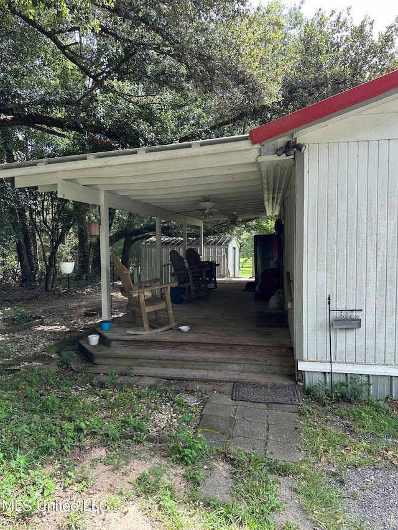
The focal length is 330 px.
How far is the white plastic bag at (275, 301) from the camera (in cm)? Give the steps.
Endpoints: (279, 289), (279, 310)
Actual size ≈ 37.9 cm
Size in pixels = 310 - 289 = 21 px
Depth = focal length * actual size / size in pixels = 330 * 37.9 / 21 = 595.6 cm
